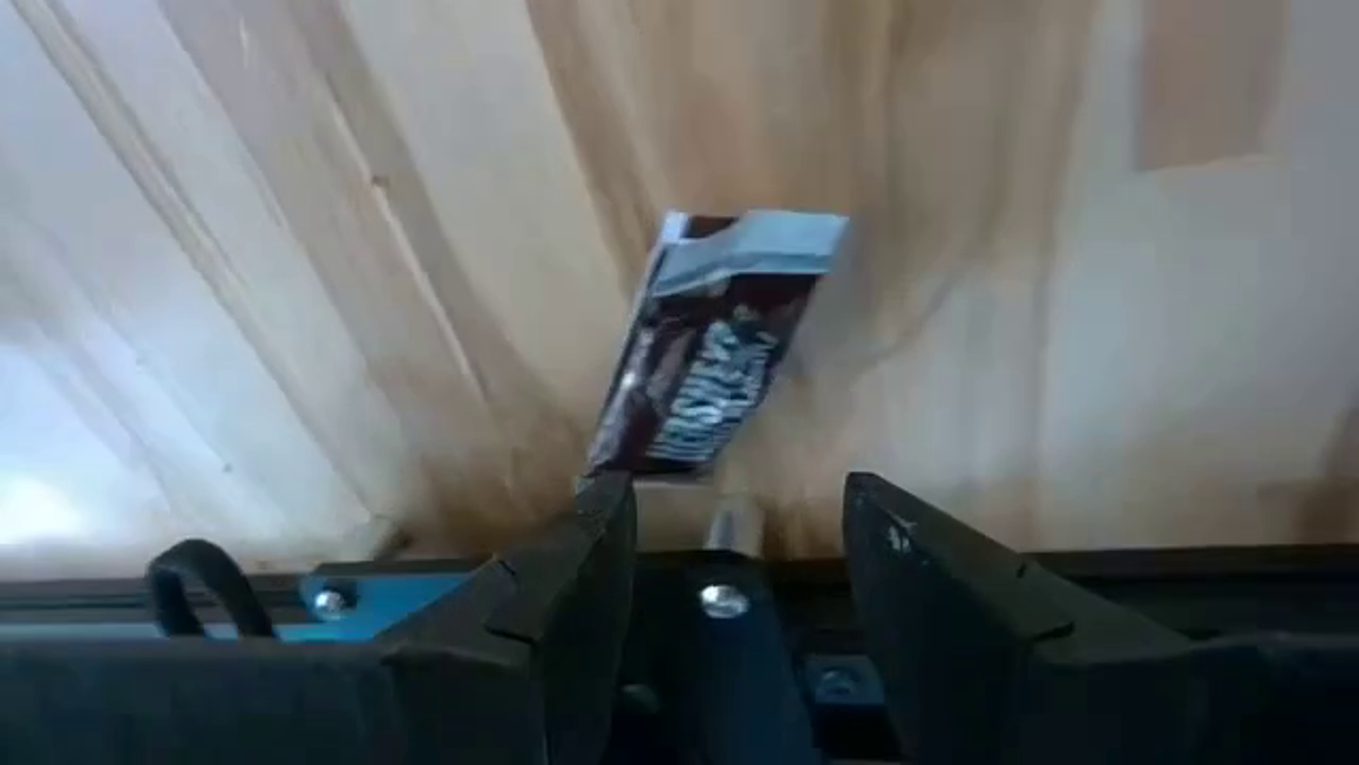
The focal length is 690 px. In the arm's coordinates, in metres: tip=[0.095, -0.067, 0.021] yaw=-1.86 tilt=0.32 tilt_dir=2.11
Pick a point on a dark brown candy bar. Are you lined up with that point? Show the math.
Dark brown candy bar: at (712, 349)
Spot straight below the gripper: (770, 406)
Error right in the picture ≈ -0.010 m
Error up in the picture ≈ 0.014 m
Picture right, in the arm's axes = (cos(yaw), sin(yaw)) = (cos(-1.86), sin(-1.86)) = (-0.285, -0.958)
Picture up, in the arm's axes = (-sin(yaw), cos(yaw)) = (0.958, -0.285)
Move = error right × picture right + error up × picture up = -0.010 × (-0.285, -0.958) + 0.014 × (0.958, -0.285) = (0.016, 0.006) m
Goal = tip + move = (0.095, -0.067) + (0.016, 0.006) = (0.111, -0.061) m
Distance to move = √(0.016² + 0.006²) = 0.017 m
Lined up (within 0.02 m)? 0.017 < 0.02, so yes
